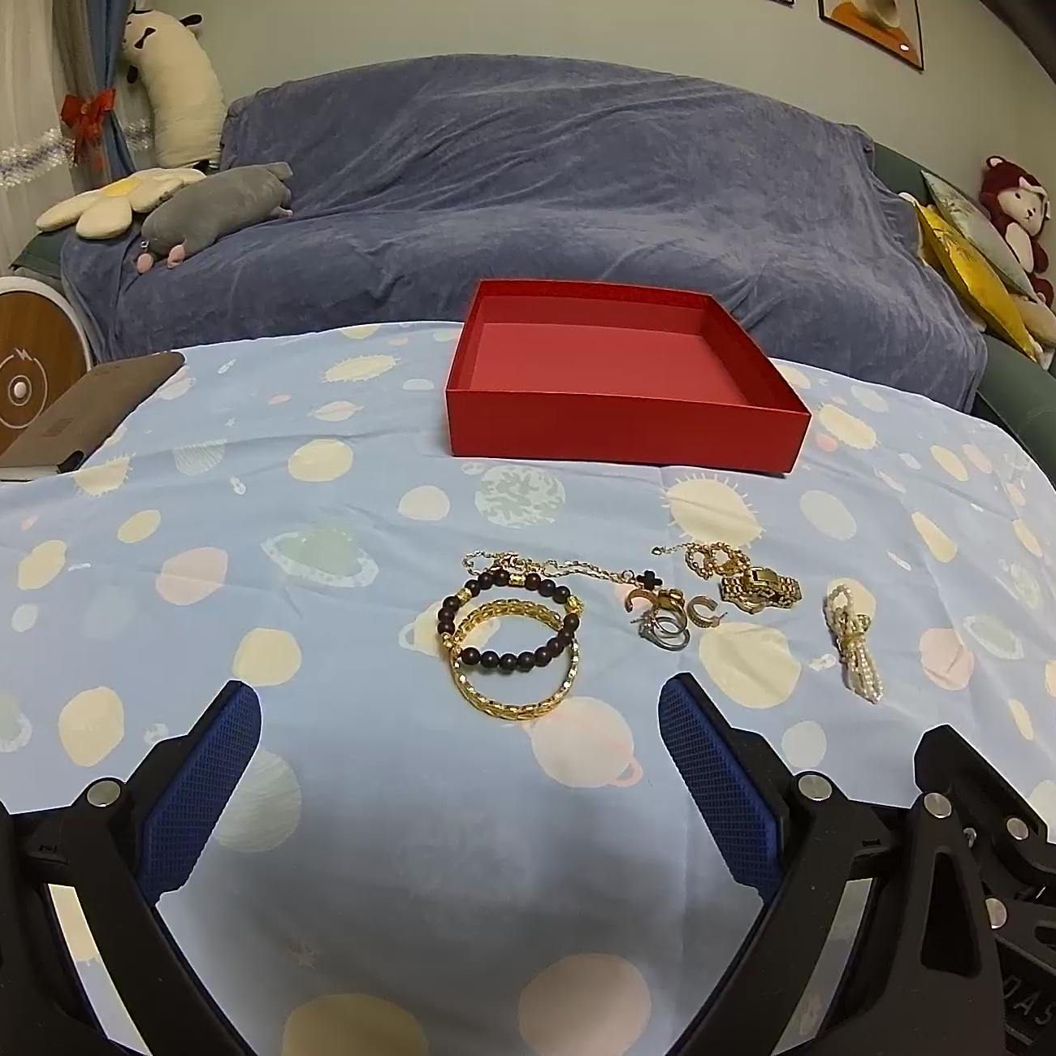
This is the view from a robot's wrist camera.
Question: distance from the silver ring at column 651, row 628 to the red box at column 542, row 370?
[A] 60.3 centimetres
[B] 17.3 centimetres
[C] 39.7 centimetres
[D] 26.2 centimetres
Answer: D

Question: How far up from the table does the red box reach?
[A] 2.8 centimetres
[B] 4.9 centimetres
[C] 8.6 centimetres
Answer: B

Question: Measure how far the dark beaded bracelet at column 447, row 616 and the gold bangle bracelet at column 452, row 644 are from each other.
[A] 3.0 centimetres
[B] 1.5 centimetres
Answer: B

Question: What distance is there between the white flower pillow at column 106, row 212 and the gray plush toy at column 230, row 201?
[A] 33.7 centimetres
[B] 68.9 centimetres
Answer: A

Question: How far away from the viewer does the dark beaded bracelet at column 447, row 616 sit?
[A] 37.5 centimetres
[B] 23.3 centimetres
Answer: B

